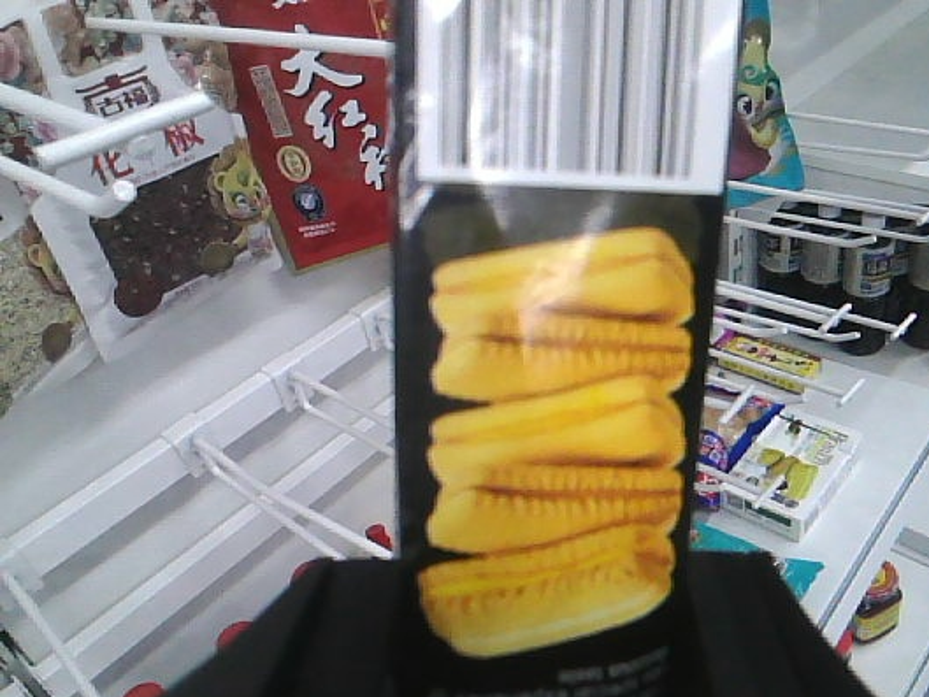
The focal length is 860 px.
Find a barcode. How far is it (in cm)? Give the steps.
Position in the image: (540, 92)
Endpoints: (419, 91), (730, 96)
Span in pixels = √((730 − 419)² + (96 − 91)²) = 311 px
Actual span ≈ 3.0 cm
Distance from the camera = focal length × actual span ÷ span in pixels = 860 × 3.0 ÷ 311 = 8.3 cm
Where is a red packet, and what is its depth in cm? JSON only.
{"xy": [313, 106], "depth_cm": 55.8}
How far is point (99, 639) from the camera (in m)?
0.595
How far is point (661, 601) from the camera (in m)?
0.096
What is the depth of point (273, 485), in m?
0.685
